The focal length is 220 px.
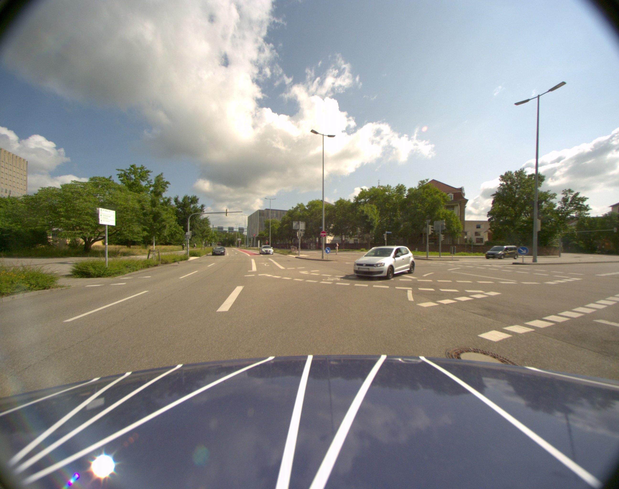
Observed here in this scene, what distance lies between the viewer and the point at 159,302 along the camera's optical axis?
6.49m

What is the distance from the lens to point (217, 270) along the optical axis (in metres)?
14.6

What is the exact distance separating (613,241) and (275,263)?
126399mm

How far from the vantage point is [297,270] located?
13.7 meters

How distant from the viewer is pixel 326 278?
35.1 feet

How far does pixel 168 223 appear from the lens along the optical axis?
16.5 m

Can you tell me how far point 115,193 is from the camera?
20.8m

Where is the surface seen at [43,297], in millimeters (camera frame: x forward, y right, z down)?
(7025, -8650, 1627)

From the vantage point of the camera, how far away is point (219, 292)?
7694 mm

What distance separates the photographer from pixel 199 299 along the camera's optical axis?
268 inches

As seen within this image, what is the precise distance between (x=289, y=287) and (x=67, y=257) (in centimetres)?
2477

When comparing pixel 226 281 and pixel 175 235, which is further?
pixel 175 235

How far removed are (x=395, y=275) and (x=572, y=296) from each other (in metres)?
5.26

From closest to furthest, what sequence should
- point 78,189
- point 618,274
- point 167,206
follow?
1. point 618,274
2. point 167,206
3. point 78,189

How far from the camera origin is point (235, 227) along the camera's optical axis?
2847 inches

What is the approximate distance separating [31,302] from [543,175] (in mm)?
99553

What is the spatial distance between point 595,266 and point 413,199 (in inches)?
1699

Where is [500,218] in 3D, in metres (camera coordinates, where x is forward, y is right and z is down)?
(71.09, 61.98, -9.21)

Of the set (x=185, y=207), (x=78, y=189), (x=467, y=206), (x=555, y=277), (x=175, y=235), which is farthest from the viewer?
(x=185, y=207)

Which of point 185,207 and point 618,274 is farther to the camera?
point 185,207

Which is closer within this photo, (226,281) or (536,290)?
(536,290)

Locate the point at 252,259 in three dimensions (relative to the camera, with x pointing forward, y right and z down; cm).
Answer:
(2408, -647, 141)

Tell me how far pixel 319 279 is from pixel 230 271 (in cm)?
635
